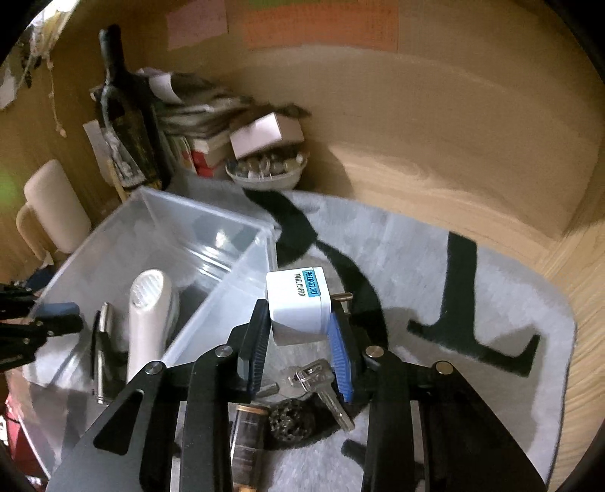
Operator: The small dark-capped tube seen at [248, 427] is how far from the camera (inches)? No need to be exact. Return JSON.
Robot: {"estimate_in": 5}
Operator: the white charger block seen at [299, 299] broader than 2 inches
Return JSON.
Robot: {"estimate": false}
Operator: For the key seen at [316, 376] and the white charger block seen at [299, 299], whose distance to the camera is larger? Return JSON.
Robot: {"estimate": "key"}
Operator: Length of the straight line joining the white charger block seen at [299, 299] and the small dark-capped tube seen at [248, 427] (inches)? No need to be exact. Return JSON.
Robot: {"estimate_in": 4}
